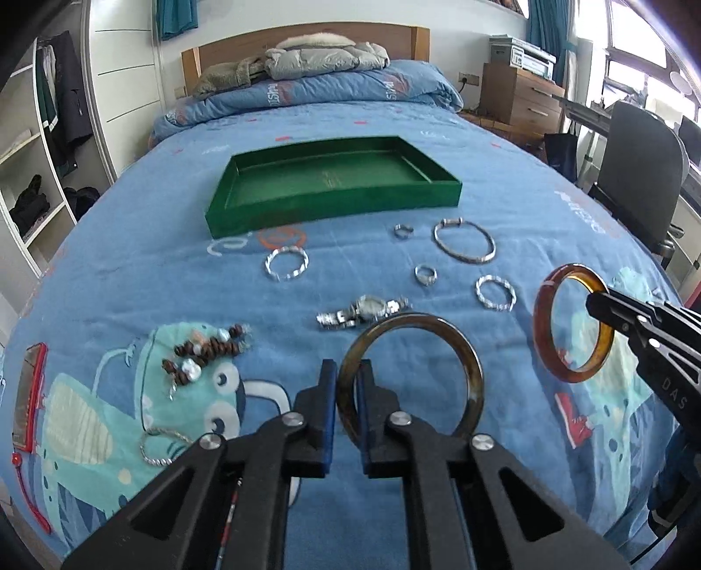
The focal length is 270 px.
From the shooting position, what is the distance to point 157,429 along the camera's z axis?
14.5 cm

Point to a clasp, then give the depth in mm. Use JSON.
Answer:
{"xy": [465, 242], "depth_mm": 257}

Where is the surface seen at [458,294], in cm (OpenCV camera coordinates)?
(9.3, -0.1, 21.2)

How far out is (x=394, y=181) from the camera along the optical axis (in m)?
0.35

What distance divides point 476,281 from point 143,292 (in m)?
0.33

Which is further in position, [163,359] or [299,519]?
[163,359]

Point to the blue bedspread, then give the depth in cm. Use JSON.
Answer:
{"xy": [132, 272], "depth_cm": 24.7}

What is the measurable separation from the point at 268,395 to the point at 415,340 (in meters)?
0.11

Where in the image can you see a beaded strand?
[206, 351]

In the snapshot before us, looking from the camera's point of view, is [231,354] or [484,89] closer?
[231,354]

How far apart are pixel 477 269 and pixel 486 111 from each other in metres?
1.93

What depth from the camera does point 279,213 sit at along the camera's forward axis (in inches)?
10.55

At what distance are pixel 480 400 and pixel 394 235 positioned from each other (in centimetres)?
19.2

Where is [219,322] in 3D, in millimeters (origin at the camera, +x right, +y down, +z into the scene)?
(-104, 22, 202)

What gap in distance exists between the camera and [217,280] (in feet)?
0.76

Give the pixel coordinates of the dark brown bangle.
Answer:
(438, 347)

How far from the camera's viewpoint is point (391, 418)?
0.250 ft

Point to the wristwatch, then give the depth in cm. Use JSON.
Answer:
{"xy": [364, 309], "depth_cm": 20.1}

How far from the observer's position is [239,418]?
15.5cm

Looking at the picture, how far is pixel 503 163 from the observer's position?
468 millimetres

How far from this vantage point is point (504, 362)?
0.17 meters

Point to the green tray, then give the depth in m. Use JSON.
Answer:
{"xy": [451, 187], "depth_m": 0.288}

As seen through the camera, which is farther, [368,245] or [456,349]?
[368,245]
